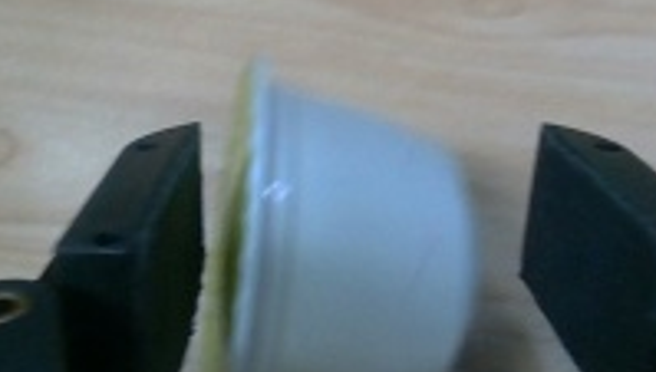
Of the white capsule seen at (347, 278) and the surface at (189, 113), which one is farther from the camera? The surface at (189, 113).
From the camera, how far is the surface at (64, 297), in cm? Around 6.8 cm.
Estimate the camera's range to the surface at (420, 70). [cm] Around 14.5 cm.
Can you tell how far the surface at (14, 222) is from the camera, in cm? Around 13.4 cm.
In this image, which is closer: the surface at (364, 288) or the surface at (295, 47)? The surface at (364, 288).
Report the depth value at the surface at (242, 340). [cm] Around 7.7 cm.
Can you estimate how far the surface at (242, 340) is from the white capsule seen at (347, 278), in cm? Around 1.3 cm.
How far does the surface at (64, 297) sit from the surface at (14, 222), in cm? Around 7.4 cm.
